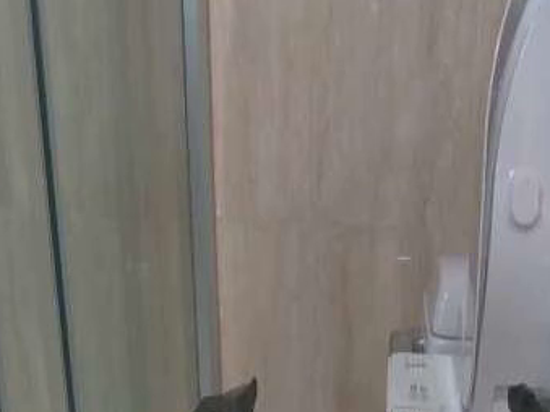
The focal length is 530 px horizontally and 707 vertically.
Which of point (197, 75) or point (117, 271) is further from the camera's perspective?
point (197, 75)

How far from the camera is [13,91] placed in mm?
496

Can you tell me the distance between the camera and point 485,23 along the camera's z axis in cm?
80.5

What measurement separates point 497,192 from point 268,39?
1.582ft

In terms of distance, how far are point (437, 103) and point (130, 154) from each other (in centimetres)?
46.6

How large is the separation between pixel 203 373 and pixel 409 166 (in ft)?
1.45

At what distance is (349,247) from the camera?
2.911 feet

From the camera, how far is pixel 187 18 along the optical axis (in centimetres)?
84.5

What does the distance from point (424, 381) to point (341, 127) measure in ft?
1.22

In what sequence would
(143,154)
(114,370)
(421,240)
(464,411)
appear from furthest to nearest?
(421,240) > (143,154) > (114,370) > (464,411)

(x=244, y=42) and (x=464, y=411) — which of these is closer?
(x=464, y=411)

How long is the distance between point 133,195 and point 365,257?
376 mm

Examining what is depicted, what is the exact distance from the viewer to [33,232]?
1.626 ft

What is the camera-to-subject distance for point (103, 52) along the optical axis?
644mm

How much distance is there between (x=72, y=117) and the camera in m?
0.57

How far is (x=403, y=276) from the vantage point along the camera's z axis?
87.6 centimetres

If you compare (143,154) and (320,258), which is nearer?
(143,154)

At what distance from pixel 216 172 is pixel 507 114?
512mm

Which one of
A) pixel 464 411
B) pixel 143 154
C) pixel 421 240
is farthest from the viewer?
pixel 421 240

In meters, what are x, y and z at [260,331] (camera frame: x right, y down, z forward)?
(-0.024, 0.164, 0.932)

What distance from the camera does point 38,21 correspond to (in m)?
0.52

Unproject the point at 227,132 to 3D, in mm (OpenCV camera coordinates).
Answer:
(-75, -92, 911)

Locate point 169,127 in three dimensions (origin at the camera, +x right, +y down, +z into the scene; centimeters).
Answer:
(-15.4, -8.8, 83.1)
